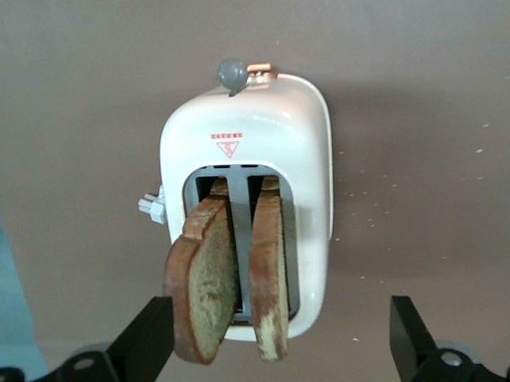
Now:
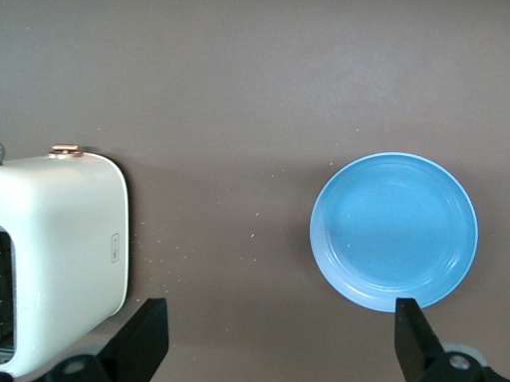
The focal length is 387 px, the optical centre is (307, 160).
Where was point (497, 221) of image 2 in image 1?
out of view
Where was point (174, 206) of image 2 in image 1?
[381, 127]
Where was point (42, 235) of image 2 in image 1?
[316, 173]
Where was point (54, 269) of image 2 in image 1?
[324, 213]
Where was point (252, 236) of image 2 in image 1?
[478, 151]
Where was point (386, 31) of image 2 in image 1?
out of view
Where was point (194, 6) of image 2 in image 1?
out of view
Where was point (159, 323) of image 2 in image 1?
on the gripper
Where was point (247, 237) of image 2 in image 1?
[472, 153]
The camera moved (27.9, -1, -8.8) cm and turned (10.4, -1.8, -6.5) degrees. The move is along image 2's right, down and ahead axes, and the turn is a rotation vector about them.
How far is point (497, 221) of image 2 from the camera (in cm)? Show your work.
In image 1: out of view, so can't triangulate
Depth ≈ 46.9 cm
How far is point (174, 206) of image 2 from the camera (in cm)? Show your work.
In image 1: (381, 127)
Lens distortion: small
Without the rotation = (381, 127) rotated by (-10.4, 1.8, 6.5) degrees = (393, 207)
Disparity in x = 393 - 174 = 219 px
Pixels from centre = 393 - 307 = 86 px
Depth = (focal length × move right - pixels from centre × move ahead) / disparity = (387 × 27.9 - 86 × (-8.8)) / 219 = (10797.3 - (-756.8)) / 219 = 11554.1 / 219 = 52.8 cm
